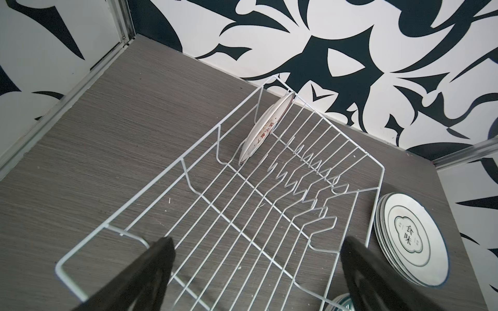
The gripper's remaining advance to be level with the white plate @ (262,128) is 0.20 m.
In this image, the white plate @ (262,128) sits on the gripper's right.
